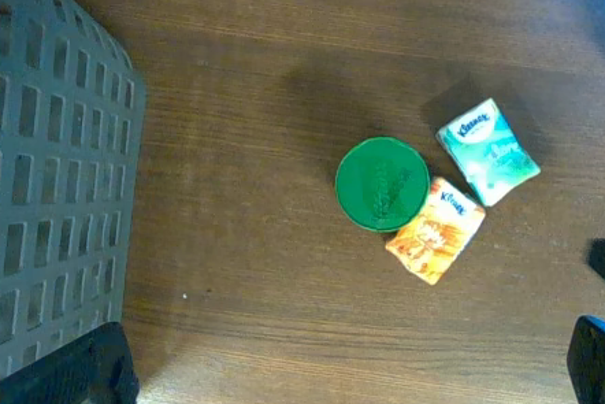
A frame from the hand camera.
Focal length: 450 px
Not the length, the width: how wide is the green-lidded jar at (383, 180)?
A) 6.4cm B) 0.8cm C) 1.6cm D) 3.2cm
A)
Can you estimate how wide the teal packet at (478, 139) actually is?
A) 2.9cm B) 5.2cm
B)
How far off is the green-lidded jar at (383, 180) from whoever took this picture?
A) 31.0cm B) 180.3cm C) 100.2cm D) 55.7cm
A)
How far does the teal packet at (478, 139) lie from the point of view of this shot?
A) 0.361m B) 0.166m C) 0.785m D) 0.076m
A)
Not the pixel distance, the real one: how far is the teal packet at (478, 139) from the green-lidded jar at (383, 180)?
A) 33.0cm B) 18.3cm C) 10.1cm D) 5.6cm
C)
